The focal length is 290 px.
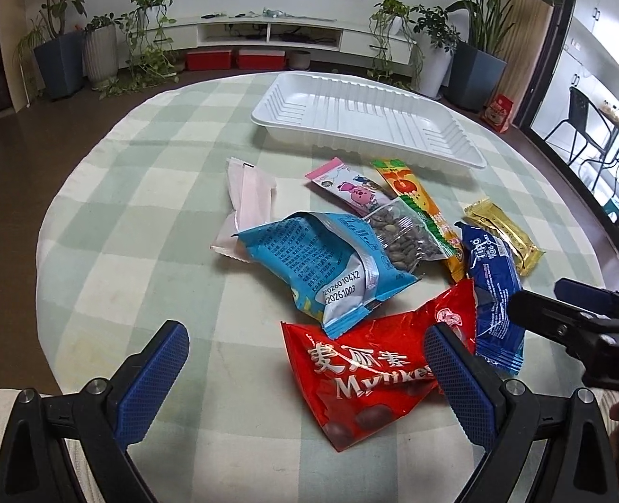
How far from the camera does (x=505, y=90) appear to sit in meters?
1.841

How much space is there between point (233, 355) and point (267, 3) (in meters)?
2.388

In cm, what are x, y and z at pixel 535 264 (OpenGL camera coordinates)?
(25.8, -1.8, -25.9)

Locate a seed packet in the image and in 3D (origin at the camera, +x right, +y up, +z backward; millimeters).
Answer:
(405,236), at (77, 12, -224)

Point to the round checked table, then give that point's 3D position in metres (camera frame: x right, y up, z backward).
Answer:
(134,204), at (-0.163, 0.042, -0.233)

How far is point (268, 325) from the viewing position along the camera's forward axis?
0.185 m

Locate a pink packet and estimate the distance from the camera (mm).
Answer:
[349,184], 271 mm

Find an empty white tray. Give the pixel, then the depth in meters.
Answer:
(361, 112), 0.419 meters

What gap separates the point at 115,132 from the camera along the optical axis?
1.004 ft

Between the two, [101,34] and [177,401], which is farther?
[101,34]

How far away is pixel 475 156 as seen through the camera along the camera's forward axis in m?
0.332

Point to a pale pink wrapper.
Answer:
[248,204]

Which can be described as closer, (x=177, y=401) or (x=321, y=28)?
(x=177, y=401)

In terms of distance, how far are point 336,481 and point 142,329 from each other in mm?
155

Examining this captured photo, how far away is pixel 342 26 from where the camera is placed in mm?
1613

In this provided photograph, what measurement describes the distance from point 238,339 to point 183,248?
0.087 metres

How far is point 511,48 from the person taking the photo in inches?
62.10

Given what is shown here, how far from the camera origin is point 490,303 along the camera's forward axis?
191 millimetres

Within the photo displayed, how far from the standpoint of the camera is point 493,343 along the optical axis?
176 mm

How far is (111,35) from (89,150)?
1.126 meters

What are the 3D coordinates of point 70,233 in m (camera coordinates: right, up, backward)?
(-0.212, 0.013, -0.194)

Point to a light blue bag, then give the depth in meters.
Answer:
(314,261), 0.182 meters

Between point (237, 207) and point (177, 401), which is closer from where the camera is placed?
point (177, 401)
